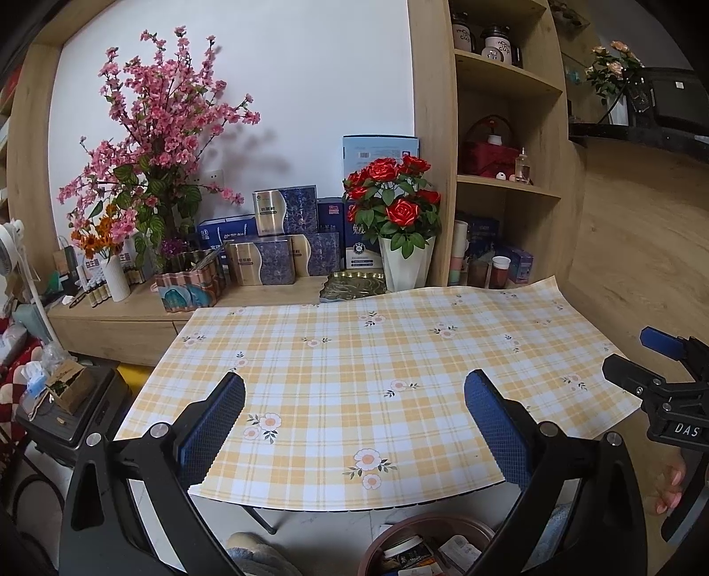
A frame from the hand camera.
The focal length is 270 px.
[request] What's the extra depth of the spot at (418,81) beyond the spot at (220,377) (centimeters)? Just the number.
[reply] 24.8
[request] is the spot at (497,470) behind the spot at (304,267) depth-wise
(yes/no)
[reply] No
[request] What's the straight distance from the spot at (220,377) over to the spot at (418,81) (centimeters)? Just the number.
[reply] 109.9
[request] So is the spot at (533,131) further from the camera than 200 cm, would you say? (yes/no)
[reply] No
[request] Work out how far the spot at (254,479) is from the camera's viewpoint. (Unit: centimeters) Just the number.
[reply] 30.9
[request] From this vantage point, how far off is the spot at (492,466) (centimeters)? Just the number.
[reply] 31.0
